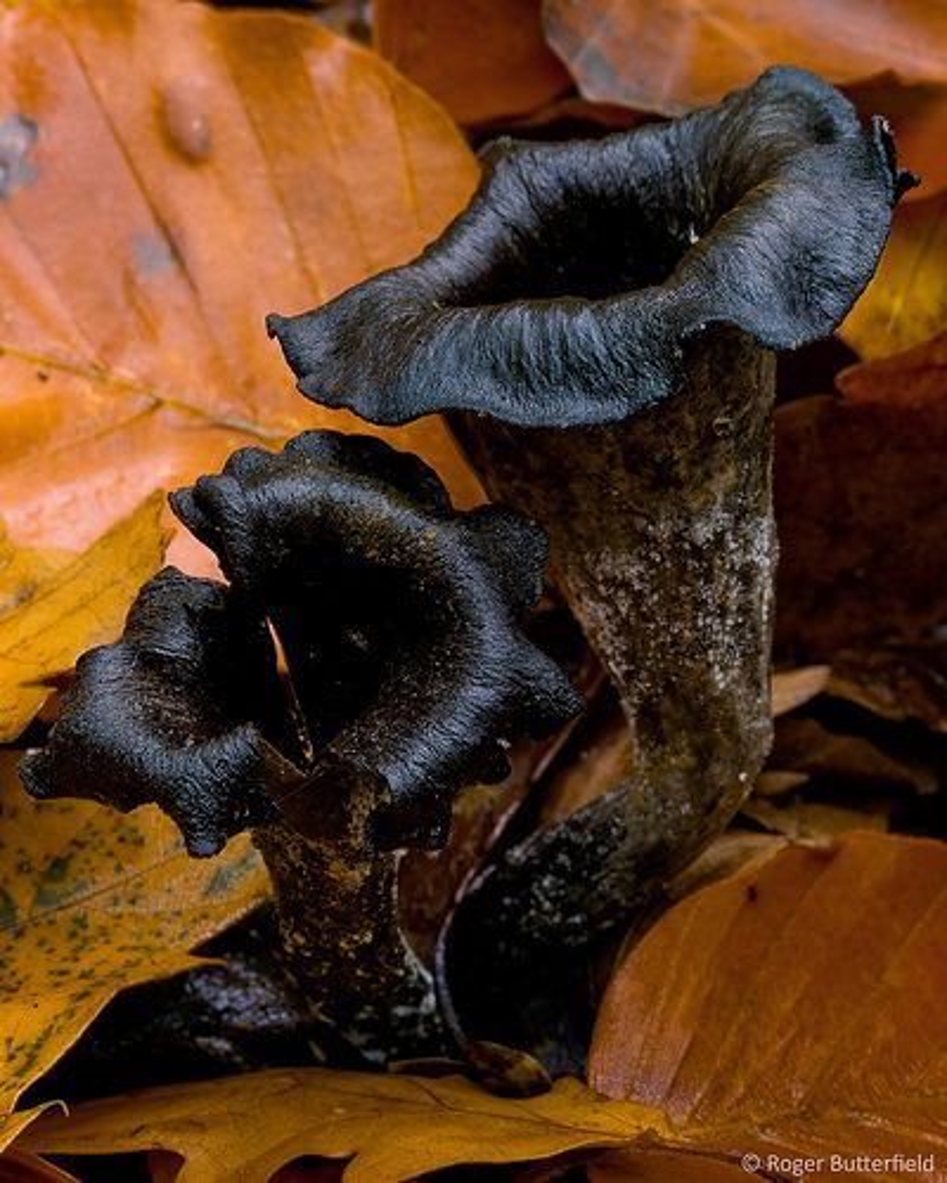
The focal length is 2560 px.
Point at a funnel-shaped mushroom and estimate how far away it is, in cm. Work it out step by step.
Position in the image: (675, 445)
Opposite edges: (590, 935), (654, 126)
Span in the image = √((654 - 590)² + (935 - 126)²) = 812 px
True span ≈ 7.8 cm
Distance from the camera = focal length · true span / span in the image = 2560 · 7.8 / 812 = 24.6 cm
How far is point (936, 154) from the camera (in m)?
0.30
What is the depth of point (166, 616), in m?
0.23
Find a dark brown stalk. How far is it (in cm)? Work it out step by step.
Position in the image: (649, 632)
Opposite edges: (597, 935), (701, 339)
Span in the image = √((701 - 597)² + (935 - 339)²) = 605 px
True span ≈ 6.0 cm
Distance from the camera = focal length · true span / span in the image = 2560 · 6.0 / 605 = 25.4 cm
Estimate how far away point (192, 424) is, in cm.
29.2
